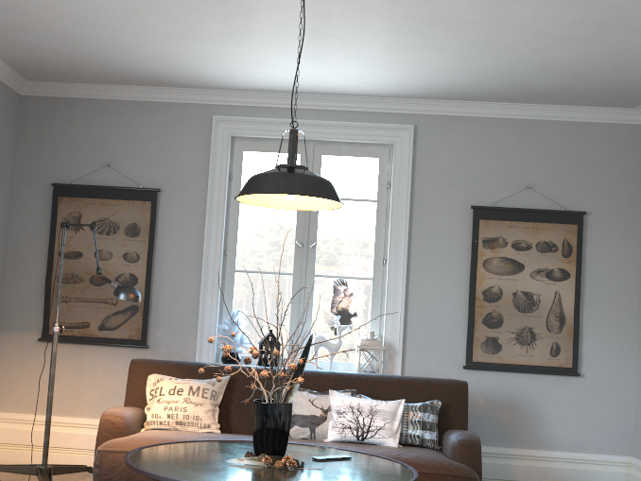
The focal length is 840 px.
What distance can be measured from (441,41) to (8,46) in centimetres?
270

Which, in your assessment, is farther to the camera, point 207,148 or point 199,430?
point 207,148

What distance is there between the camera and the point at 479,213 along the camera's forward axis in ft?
19.3

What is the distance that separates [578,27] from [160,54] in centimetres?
249

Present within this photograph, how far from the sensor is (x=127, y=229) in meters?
5.94

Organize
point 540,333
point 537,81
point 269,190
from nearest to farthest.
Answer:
1. point 269,190
2. point 537,81
3. point 540,333

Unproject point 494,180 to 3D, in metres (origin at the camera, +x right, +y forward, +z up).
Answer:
(1.22, 5.94, 0.42)

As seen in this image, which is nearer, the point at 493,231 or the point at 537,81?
the point at 537,81

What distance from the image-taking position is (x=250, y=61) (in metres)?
5.30

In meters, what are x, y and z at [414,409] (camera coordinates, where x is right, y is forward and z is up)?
(0.56, 5.01, -1.01)

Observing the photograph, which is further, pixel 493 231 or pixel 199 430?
pixel 493 231

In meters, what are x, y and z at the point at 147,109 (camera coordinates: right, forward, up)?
(-1.26, 6.06, 0.95)

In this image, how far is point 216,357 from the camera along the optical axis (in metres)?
5.93

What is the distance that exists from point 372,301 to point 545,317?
120 cm

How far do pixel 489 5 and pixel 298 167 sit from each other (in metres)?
1.31

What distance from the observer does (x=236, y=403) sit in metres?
5.19

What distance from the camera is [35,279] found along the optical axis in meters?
5.96

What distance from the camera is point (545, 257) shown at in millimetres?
5834

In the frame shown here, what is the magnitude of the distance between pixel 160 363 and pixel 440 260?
80.8 inches

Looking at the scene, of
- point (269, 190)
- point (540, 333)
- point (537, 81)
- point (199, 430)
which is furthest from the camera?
point (540, 333)

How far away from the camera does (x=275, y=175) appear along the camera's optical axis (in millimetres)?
3670

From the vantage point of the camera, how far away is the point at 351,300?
5.93 metres

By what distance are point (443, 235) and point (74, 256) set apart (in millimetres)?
2624
